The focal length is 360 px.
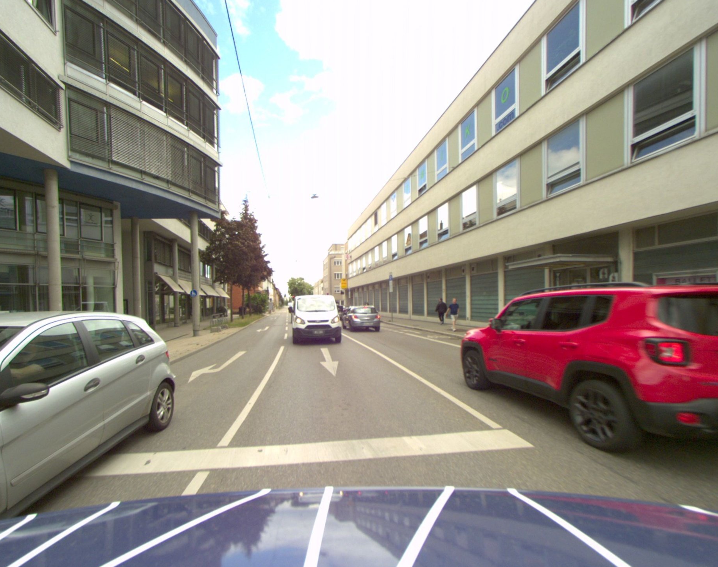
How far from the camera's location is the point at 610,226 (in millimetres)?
11690

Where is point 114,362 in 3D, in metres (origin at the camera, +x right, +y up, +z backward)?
(-2.97, -0.96, -4.02)

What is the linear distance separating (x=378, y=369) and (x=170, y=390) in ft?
17.2

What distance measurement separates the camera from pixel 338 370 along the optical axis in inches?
349

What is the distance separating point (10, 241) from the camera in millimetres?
13260

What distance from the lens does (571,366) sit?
13.1 ft

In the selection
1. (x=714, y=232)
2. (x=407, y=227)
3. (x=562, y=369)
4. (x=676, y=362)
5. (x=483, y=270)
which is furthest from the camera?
(x=407, y=227)

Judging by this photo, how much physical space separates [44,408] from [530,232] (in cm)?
1605

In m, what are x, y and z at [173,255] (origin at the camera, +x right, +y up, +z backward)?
(-14.80, 2.21, -27.34)

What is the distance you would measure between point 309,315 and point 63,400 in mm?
11131

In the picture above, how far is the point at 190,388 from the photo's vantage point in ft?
23.6

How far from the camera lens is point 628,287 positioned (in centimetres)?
1209

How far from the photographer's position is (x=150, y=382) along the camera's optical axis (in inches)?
164

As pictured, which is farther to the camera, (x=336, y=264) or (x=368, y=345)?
(x=336, y=264)

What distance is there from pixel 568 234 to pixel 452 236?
9466 millimetres

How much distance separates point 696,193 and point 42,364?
13012mm

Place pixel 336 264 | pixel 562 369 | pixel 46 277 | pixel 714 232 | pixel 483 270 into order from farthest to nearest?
pixel 336 264 > pixel 483 270 > pixel 46 277 > pixel 714 232 > pixel 562 369

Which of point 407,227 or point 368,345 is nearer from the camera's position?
point 368,345

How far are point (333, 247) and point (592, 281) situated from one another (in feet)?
201

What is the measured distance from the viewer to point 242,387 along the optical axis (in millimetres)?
7268

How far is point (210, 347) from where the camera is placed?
13.7m

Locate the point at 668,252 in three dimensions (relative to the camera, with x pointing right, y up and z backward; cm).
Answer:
(870, 83, -1102)
